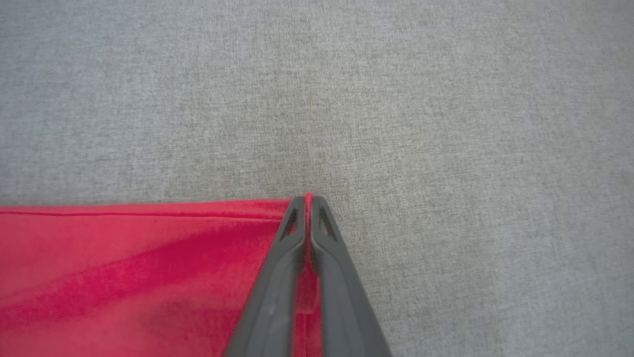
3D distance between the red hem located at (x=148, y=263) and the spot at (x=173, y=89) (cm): 7.7
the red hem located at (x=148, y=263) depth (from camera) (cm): 9.0
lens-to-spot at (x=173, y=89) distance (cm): 11.2
